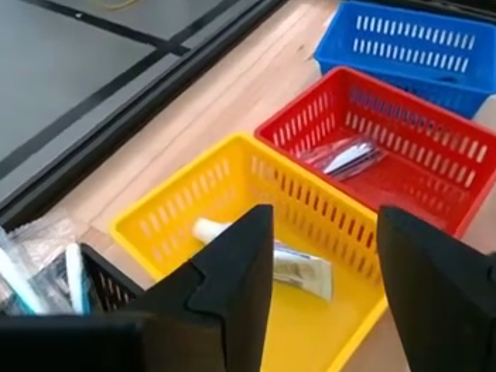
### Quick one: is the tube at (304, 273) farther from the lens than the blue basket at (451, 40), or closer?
closer

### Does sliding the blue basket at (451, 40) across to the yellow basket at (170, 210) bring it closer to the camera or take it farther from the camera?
closer

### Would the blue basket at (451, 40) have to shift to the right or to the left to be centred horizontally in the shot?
left

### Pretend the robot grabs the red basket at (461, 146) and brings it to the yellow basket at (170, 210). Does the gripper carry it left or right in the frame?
left

